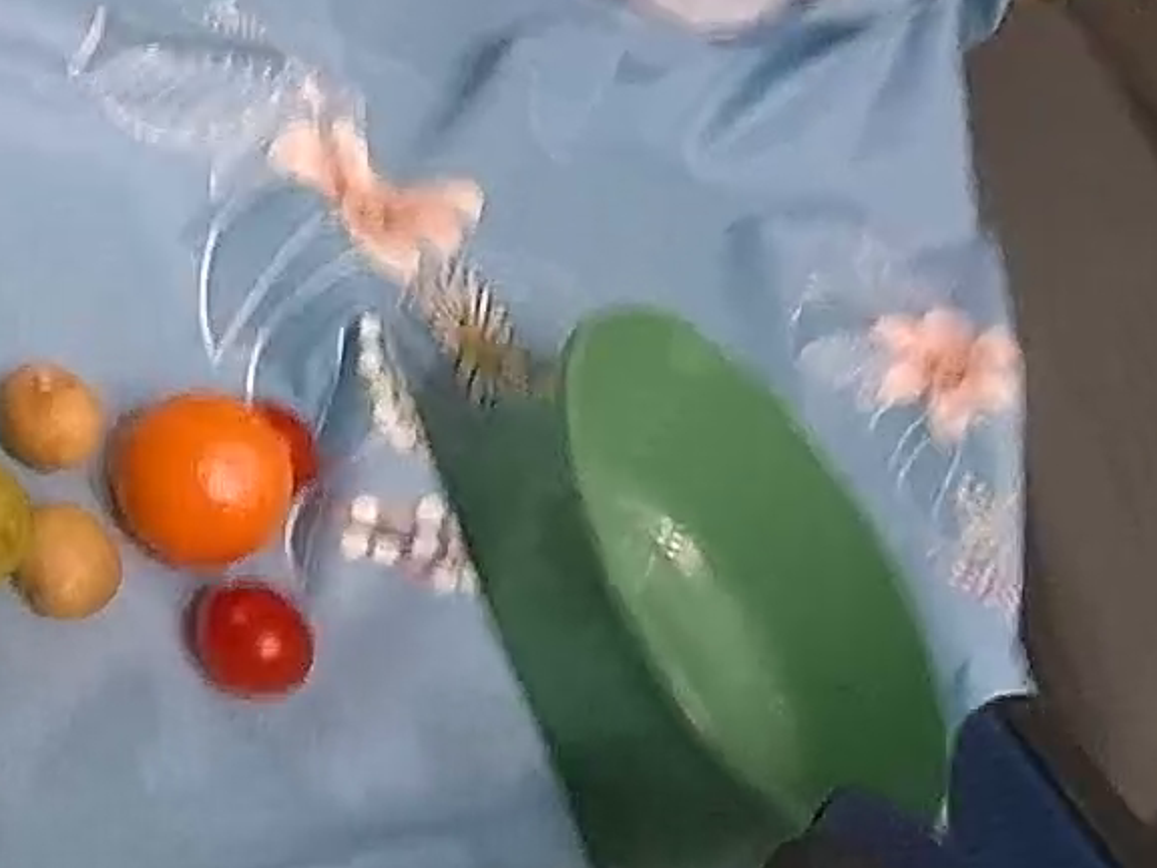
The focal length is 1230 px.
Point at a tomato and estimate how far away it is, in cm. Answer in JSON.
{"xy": [252, 641], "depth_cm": 29.4}
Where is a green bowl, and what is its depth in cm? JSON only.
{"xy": [710, 633], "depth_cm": 47.1}
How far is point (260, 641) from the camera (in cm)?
29.5
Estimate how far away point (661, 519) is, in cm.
48.2
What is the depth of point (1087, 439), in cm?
85.5
